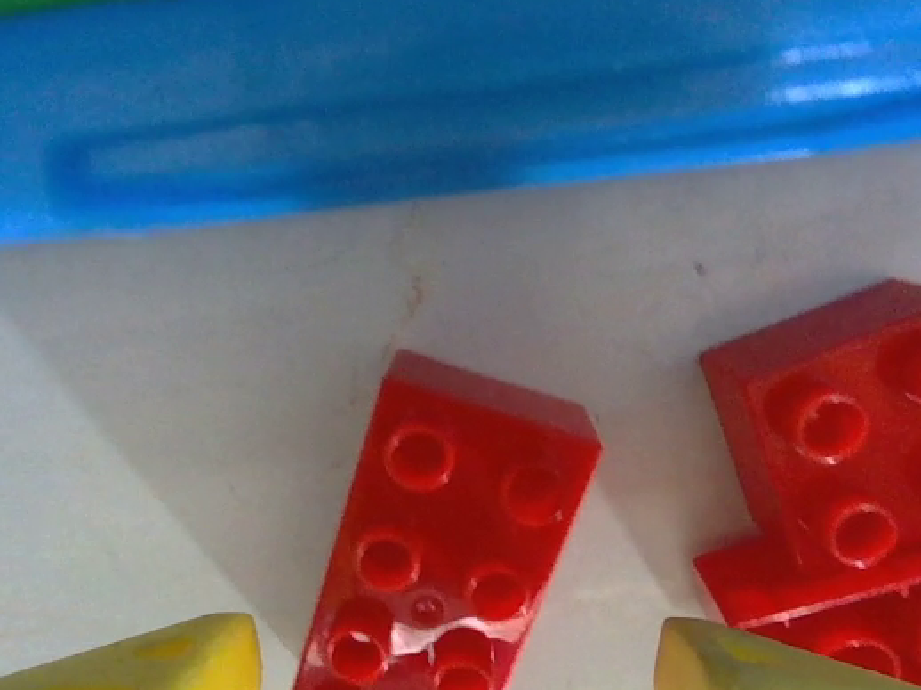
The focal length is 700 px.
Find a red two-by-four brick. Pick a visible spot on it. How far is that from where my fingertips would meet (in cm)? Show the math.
Where the fingertips would meet: pixel (461, 650), depth ≈ 9.4 cm
Red two-by-four brick: pixel (440, 587), depth ≈ 10.0 cm
Forward = object depth - fingertip depth = 10.0 - 9.4 = 0.6 cm
Right of the fingertips ≈ -0.3 cm
Down from the fingertips ≈ -0.7 cm
Straight-line distance = √(forward² + right² + down²) = √(0.6² + (-0.3)² + (-0.7)²) = 1.0 cm
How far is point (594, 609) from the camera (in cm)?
12.3
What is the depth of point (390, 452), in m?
0.094
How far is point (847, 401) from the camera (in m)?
0.088
